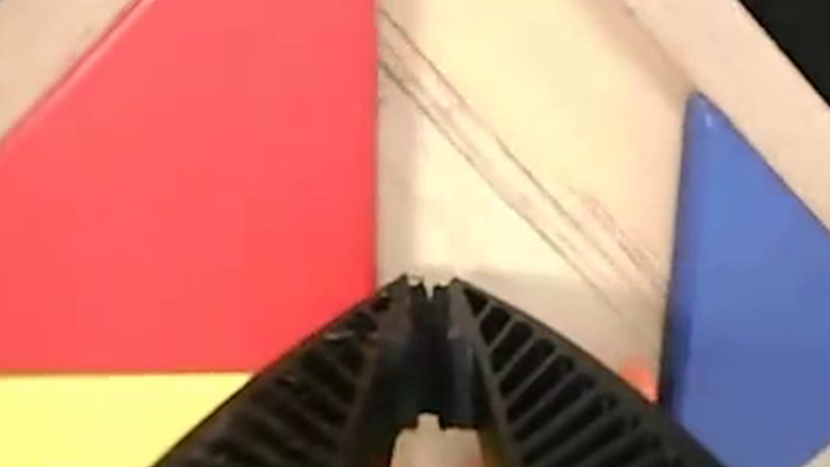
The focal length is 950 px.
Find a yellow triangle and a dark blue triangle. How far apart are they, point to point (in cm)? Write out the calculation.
Yellow triangle: pixel (32, 436), depth ≈ 12.4 cm
Dark blue triangle: pixel (776, 301), depth ≈ 12.6 cm
Difference across the image ≈ 9.9 cm
Depth difference = 12.6 − 12.4 = 0.2 cm
Straight-line distance = √(difference across the image² + depth difference²) = √(9.9² + 0.2²) = 9.9 cm
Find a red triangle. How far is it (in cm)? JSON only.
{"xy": [158, 156], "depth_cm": 11.6}
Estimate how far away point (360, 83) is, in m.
0.115
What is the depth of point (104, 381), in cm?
12.3
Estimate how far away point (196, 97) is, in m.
0.114
